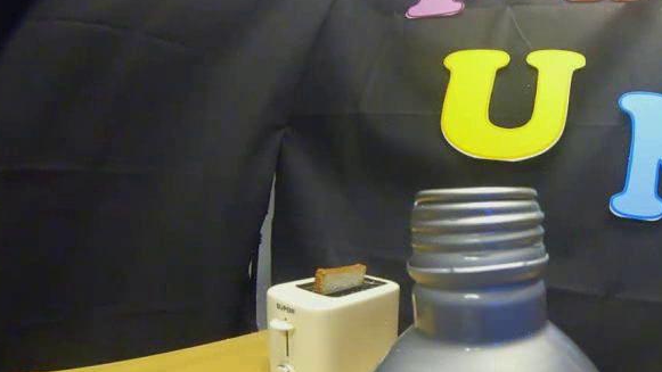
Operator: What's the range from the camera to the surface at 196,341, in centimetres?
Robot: 101 centimetres.
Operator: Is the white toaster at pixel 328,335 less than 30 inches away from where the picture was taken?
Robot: Yes.
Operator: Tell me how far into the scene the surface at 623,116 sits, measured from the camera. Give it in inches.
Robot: 22 inches.
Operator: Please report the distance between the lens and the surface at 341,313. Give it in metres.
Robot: 0.47 metres.
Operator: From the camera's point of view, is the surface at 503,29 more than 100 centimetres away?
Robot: No.
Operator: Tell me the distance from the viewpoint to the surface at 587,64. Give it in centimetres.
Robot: 63 centimetres.
